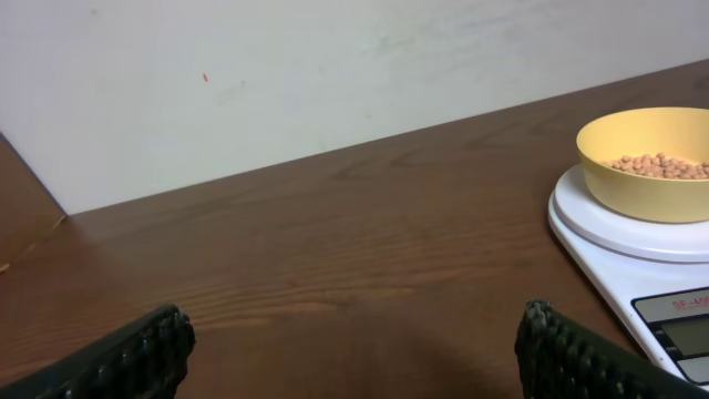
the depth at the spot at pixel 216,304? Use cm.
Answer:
35.4 cm.
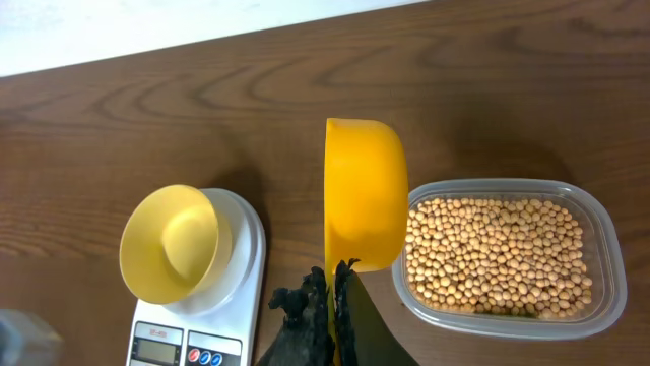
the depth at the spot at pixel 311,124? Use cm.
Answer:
42.3 cm.
